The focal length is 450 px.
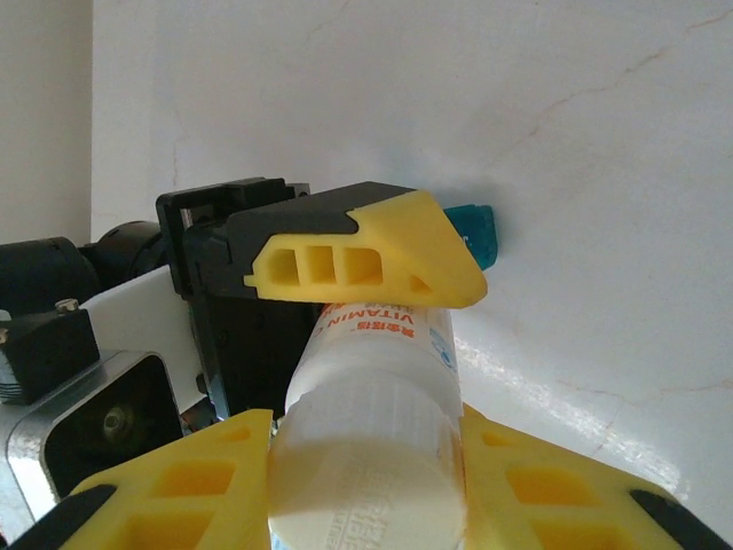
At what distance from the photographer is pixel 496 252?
275 mm

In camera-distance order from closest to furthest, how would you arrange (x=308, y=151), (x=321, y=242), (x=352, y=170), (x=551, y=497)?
1. (x=551, y=497)
2. (x=321, y=242)
3. (x=352, y=170)
4. (x=308, y=151)

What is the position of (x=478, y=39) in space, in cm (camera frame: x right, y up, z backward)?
(6.8, 14.0, -26.6)

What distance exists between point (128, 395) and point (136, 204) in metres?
0.497

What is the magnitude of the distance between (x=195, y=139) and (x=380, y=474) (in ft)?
1.468

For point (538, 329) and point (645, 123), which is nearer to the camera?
point (645, 123)

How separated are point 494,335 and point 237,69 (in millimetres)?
313

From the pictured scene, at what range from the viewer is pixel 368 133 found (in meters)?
0.325

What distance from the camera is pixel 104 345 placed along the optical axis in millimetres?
134

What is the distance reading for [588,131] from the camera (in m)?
0.240

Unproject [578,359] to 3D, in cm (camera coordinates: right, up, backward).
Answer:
(12.6, -5.0, -26.3)

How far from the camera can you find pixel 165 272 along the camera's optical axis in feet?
0.514

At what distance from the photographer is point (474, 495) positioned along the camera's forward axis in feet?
0.236

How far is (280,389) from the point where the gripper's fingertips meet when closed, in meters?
0.079

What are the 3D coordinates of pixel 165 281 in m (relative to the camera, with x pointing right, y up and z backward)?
(-0.069, -0.002, -0.155)

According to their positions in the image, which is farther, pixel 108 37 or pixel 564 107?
pixel 108 37

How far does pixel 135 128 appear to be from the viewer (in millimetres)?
519

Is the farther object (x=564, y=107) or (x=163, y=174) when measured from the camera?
(x=163, y=174)

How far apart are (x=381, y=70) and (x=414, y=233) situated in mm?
229

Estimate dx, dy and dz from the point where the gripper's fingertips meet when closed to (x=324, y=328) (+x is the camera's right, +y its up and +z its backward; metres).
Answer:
(-0.011, 0.020, -0.021)

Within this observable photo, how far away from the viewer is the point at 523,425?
29.2cm

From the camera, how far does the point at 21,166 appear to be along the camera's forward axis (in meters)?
0.603

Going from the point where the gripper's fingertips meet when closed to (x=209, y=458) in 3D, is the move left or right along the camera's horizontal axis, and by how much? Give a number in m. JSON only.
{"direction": "left", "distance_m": 0.026}

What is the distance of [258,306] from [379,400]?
3.37 inches

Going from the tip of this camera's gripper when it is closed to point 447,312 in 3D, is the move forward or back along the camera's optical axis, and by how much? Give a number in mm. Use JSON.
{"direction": "forward", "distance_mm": 42}

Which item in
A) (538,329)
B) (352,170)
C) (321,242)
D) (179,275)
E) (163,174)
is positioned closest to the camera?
(321,242)

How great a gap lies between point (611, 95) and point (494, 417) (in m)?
0.207
